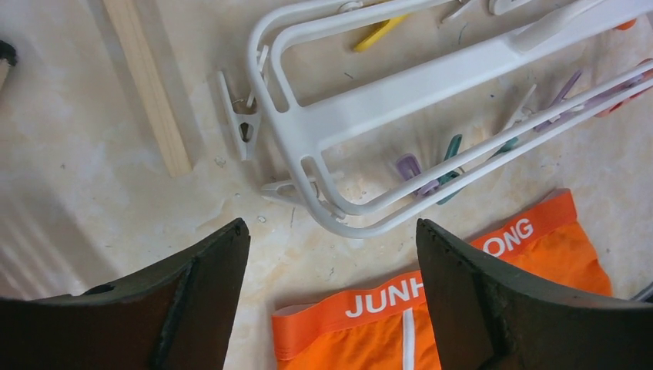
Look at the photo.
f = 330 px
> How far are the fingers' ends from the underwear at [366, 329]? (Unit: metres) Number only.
0.149
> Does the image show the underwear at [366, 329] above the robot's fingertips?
no
